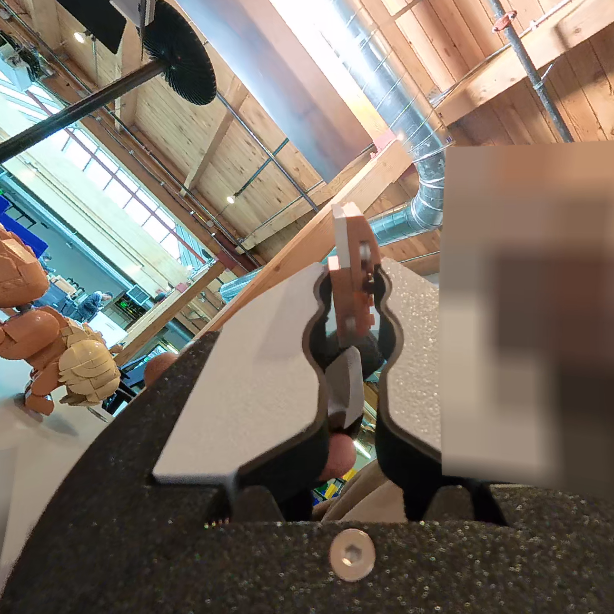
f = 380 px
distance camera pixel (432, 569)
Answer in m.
0.048 metres, roughly.
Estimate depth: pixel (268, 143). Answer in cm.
That's 430.8 centimetres.
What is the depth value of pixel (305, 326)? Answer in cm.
The depth is 9.7 centimetres.
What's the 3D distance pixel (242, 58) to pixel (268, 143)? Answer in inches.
Close to 84.9 inches.
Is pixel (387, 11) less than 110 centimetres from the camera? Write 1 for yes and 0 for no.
0
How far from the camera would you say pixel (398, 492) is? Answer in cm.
The camera is 31.1 centimetres from pixel (398, 492).
